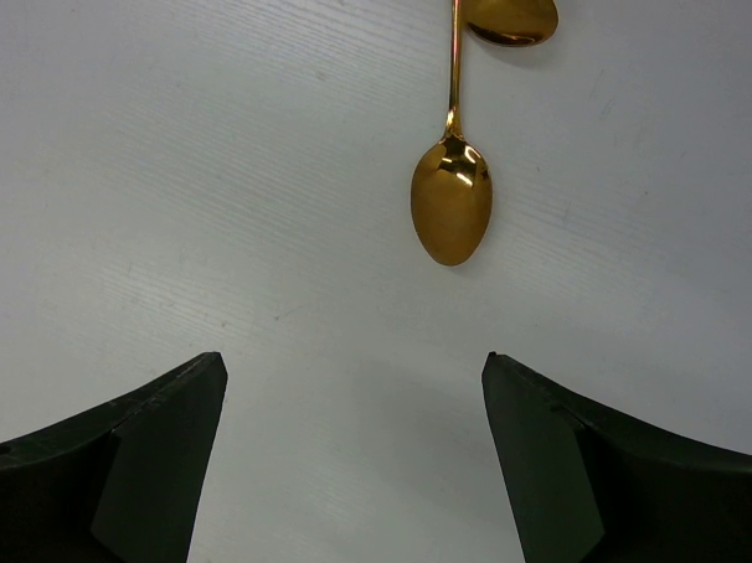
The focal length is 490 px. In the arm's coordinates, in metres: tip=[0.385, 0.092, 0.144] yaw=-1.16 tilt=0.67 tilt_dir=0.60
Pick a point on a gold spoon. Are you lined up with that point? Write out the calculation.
Gold spoon: pixel (499, 21)
Going straight down, the gripper lands at: (391, 284)
Error right in the image ≈ 0.053 m
Error up in the image ≈ 0.131 m
Image right, in the arm's axes = (cos(yaw), sin(yaw)) = (cos(-1.16), sin(-1.16)) = (0.399, -0.917)
Image up, in the arm's axes = (-sin(yaw), cos(yaw)) = (0.917, 0.399)
Move = error right * image right + error up * image up = 0.053 * (0.399, -0.917) + 0.131 * (0.917, 0.399) = (0.141, 0.004) m
Goal = tip + move = (0.385, 0.092) + (0.141, 0.004) = (0.526, 0.096) m
Distance to move = sqrt(0.141^2 + 0.004^2) = 0.141 m
Lined up (within 0.02 m)? 0.141 >= 0.02, so no
